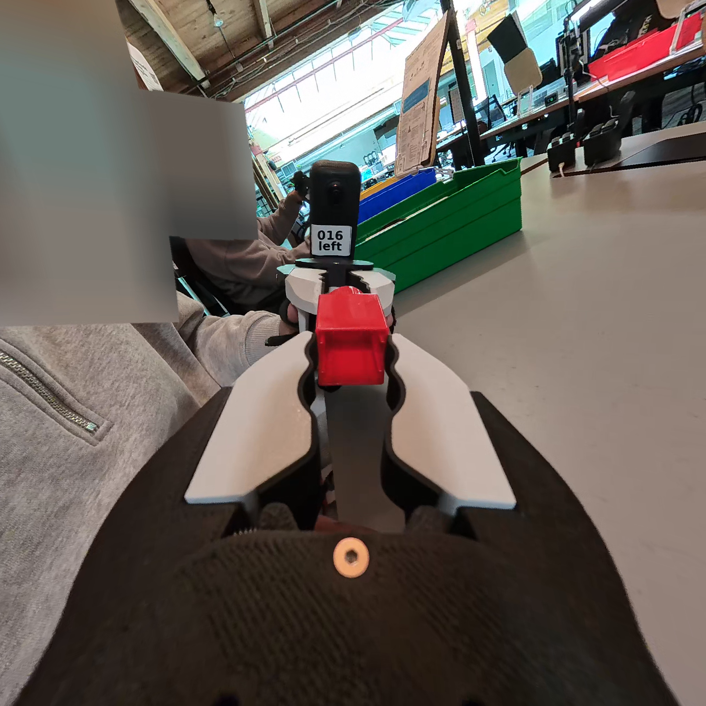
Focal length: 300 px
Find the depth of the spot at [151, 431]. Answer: 23.0 centimetres
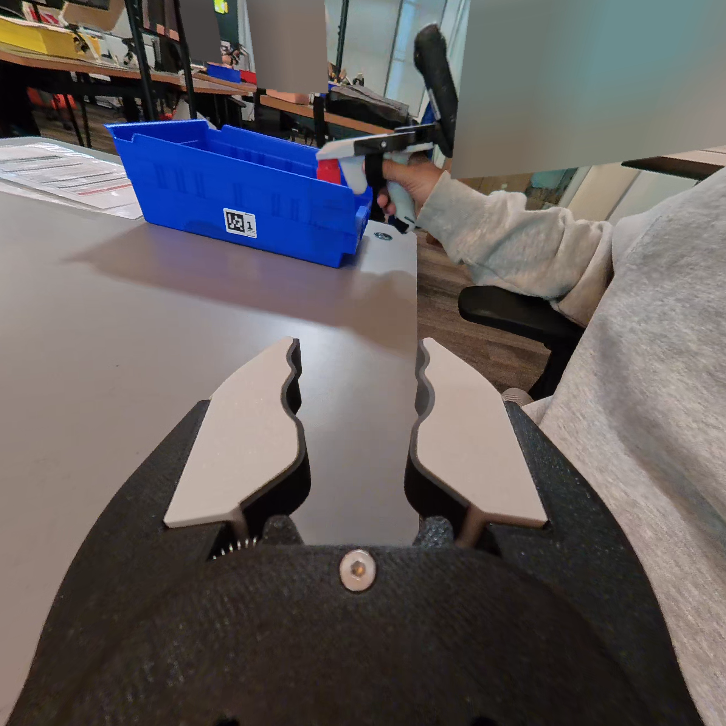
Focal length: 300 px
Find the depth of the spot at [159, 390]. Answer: 21.6 centimetres
